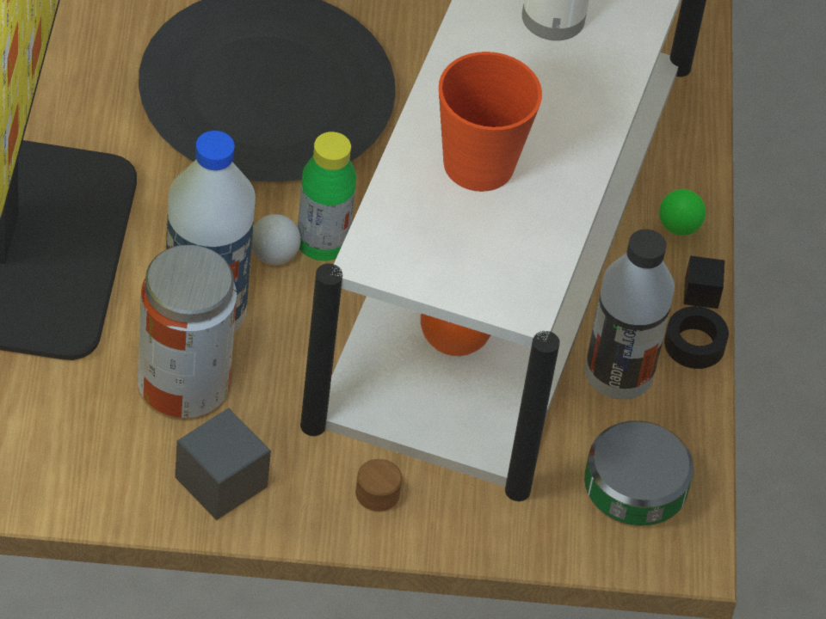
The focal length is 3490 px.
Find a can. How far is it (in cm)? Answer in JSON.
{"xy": [638, 473], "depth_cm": 279.0}
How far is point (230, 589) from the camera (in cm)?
356.9
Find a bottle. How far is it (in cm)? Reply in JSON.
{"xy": [327, 198], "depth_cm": 287.6}
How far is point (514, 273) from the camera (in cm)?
269.4
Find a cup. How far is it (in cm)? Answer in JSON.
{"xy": [486, 118], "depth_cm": 275.8}
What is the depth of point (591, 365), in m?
2.87
